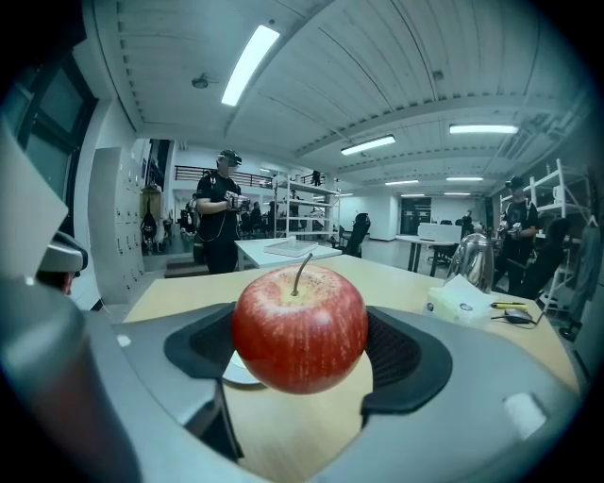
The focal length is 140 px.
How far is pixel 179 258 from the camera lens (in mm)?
2288

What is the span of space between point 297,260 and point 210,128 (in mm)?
3426

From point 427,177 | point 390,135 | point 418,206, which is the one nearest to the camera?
point 390,135

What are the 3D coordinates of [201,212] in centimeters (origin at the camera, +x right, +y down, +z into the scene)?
(-87.3, -21.3, 108.7)

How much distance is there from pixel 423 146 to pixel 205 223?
451.0cm

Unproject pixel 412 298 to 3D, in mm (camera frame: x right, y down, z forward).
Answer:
(341, 189, 356)

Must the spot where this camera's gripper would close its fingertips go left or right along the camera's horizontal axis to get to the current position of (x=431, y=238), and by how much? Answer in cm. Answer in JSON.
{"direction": "right", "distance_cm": 195.0}

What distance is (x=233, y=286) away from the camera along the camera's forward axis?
44.3 centimetres

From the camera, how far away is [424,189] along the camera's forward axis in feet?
13.879

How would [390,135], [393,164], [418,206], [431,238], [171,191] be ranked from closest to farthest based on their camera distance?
[431,238], [390,135], [393,164], [418,206], [171,191]

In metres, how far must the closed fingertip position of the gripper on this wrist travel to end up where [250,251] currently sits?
0.895

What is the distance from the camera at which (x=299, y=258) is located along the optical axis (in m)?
0.783

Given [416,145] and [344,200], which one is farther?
[344,200]

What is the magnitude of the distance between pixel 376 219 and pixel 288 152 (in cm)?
411.7

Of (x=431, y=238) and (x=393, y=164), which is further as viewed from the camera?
(x=393, y=164)

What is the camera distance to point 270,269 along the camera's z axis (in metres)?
0.630

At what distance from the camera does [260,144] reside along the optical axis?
10.122 feet

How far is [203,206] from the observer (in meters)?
1.065

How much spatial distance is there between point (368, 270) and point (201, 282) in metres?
0.694

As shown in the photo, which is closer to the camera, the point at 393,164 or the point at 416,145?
the point at 416,145

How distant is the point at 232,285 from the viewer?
17.73 inches

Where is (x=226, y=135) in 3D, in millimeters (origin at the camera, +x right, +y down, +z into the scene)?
(-1561, -2125, 2410)

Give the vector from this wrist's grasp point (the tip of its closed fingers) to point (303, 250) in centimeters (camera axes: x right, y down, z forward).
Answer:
(1.6, 2.8, 76.3)

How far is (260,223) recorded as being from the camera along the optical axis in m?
4.124

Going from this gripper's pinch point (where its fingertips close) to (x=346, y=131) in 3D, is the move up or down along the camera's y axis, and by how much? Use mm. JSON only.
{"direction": "up", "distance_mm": 2196}

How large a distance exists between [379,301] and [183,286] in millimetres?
630

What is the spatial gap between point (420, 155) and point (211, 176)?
4595mm
